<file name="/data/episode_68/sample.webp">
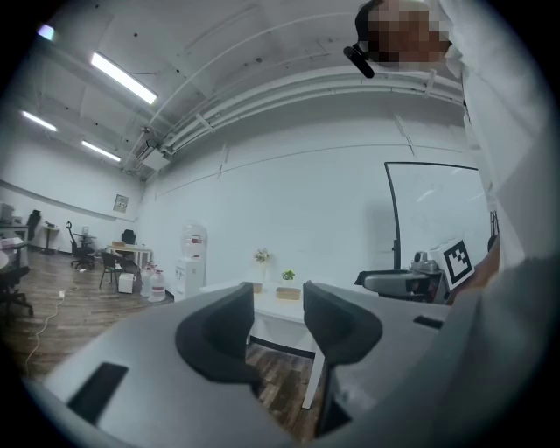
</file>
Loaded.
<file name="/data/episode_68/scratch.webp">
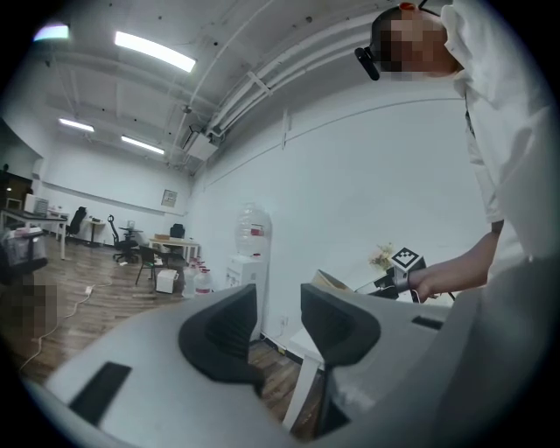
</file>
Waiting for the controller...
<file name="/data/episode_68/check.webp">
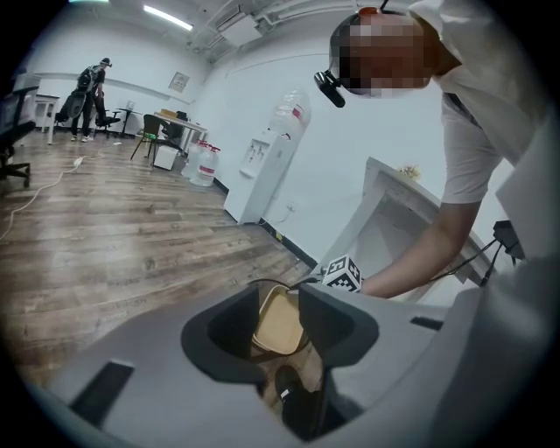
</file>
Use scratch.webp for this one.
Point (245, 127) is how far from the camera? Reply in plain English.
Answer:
Point (245, 127) sits about 7.6 feet away.
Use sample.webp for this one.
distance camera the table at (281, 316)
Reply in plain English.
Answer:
It's about 1.8 feet away.
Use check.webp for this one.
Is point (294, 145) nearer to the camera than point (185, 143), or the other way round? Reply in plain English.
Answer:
Point (294, 145).
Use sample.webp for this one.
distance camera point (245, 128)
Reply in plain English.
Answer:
Its depth is about 6.6 feet.
